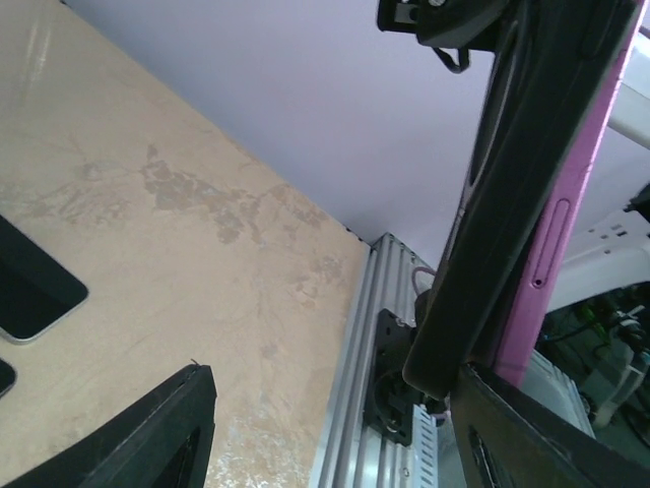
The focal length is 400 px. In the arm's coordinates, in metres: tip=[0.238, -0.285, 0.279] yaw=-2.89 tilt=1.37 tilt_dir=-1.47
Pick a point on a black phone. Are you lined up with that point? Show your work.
Black phone: pixel (7, 373)
Where the gripper would land if lowered straight down: below the image
Gap right in the image ~ -0.094 m
Gap up in the image ~ 0.102 m
Image right, in the arm's axes = (cos(yaw), sin(yaw)) = (cos(-2.89), sin(-2.89)) = (-0.969, -0.249)
Image up, in the arm's axes = (-sin(yaw), cos(yaw)) = (0.249, -0.969)
Move = gap right * image right + gap up * image up = -0.094 * (-0.969, -0.249) + 0.102 * (0.249, -0.969) = (0.116, -0.075) m
New position = tip + move = (0.238, -0.285) + (0.116, -0.075) = (0.354, -0.360) m
Length of the move = sqrt(0.116**2 + (-0.075)**2) = 0.138 m
Lined up (within 0.02 m)? 0.138 >= 0.02, so no
